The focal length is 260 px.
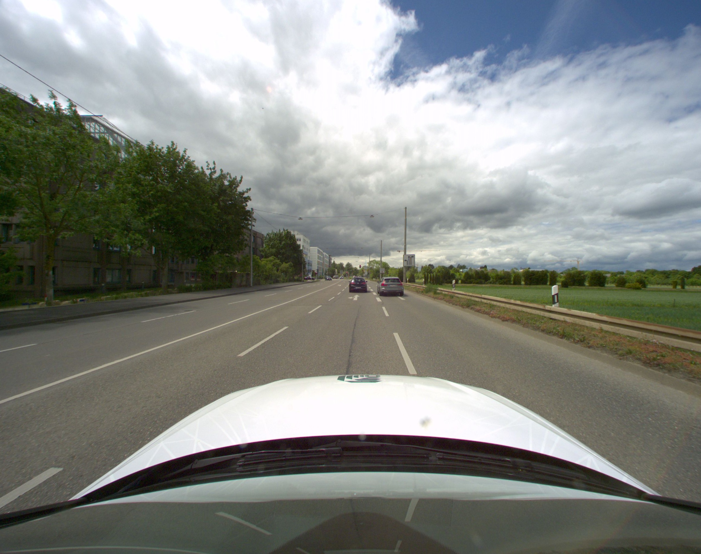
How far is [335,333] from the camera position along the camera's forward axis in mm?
7023

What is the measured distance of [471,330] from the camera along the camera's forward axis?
7.07 m

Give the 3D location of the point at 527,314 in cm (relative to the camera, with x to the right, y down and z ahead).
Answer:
(500, 111, 763)

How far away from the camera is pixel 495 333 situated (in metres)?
6.81

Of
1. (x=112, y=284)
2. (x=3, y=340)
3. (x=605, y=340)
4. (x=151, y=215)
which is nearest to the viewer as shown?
(x=605, y=340)

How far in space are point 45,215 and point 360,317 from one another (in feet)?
56.3

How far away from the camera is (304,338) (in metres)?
6.56

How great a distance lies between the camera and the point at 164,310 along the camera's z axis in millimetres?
12629

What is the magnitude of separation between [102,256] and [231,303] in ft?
77.6

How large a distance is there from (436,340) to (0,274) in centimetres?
1802

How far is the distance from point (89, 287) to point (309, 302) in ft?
88.5

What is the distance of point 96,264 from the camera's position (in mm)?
27649

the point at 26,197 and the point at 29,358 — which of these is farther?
the point at 26,197

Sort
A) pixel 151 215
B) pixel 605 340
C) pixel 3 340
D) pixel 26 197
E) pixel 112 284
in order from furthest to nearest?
pixel 112 284 → pixel 151 215 → pixel 26 197 → pixel 3 340 → pixel 605 340

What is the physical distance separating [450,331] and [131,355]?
727 centimetres

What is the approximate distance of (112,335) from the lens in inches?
281

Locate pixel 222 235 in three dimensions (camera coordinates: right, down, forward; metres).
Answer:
(-14.94, -4.43, 29.58)

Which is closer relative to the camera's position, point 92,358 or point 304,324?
point 92,358

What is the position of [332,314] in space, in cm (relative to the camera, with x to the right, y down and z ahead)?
(-92, 155, 1044)

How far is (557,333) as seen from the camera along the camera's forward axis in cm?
583

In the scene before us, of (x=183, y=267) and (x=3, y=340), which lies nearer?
(x=3, y=340)

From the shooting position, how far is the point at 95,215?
13.2 meters

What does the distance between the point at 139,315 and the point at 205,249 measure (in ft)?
67.7
